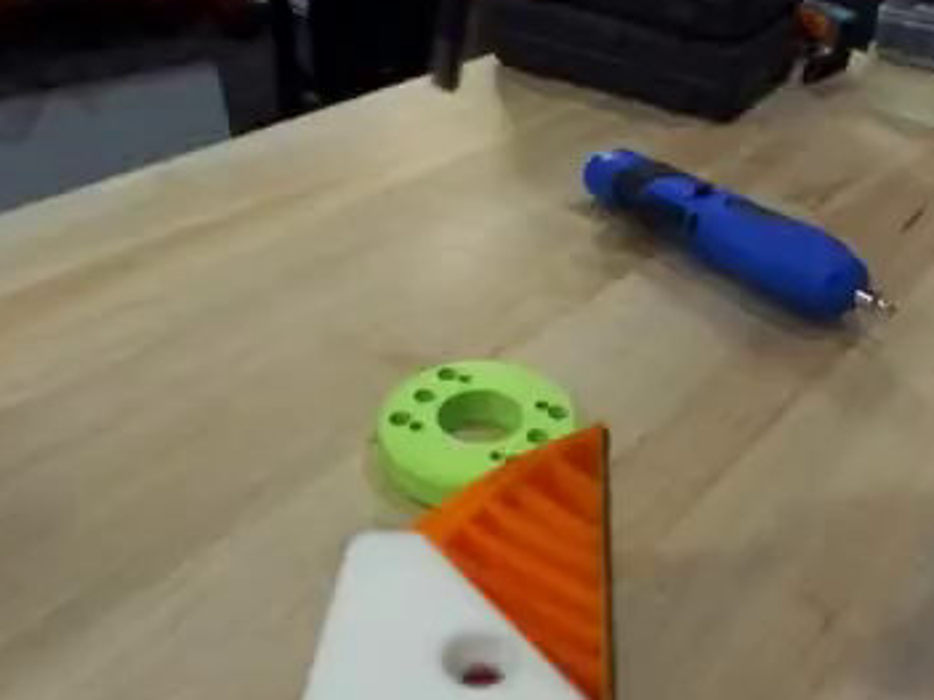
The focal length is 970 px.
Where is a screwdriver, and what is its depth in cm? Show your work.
Pixel: (725, 227)
Edge pixels: (716, 270), (755, 201)
Apparent span = √((755 - 716)² + (270 - 201)²) = 79 px
True span ≈ 4.6 cm
Distance = focal length · true span / apparent span = 970 · 4.6 / 79 = 56.5 cm
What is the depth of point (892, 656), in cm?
36.8
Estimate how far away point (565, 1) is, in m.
0.797
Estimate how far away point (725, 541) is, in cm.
40.9
